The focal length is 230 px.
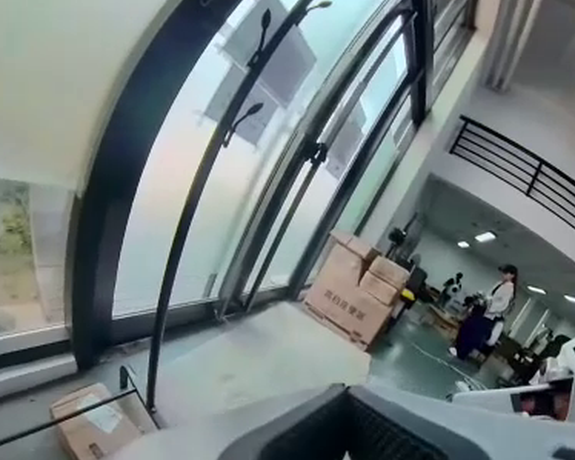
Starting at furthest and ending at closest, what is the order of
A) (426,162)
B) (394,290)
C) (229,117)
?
(426,162), (394,290), (229,117)

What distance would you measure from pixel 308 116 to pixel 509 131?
14.030 ft

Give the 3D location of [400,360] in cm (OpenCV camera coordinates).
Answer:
(102.6, 122.4, 176.9)

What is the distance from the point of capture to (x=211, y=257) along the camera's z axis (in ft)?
3.874

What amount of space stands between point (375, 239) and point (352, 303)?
1.148 m

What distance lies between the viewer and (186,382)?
843 mm

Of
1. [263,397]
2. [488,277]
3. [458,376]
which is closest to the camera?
[263,397]

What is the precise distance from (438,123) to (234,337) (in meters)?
3.174

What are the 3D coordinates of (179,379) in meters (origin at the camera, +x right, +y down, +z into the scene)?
(-0.485, 0.593, 0.843)

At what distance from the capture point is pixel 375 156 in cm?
218.9

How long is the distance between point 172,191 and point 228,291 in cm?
63.8

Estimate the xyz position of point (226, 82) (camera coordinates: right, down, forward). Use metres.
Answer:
(-0.234, -0.530, 0.807)

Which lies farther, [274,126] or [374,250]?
[374,250]

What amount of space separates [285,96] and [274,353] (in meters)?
1.352

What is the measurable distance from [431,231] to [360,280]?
435.5 centimetres

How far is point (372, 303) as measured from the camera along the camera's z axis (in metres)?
1.685

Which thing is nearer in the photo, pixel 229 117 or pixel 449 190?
pixel 229 117

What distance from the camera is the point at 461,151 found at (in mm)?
3293

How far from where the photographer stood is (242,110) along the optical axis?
0.912 meters

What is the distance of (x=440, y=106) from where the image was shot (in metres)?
2.474

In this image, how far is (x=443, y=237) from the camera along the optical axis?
4818 millimetres

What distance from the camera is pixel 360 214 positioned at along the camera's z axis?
8.736 ft

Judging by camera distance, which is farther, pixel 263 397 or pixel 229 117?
pixel 263 397
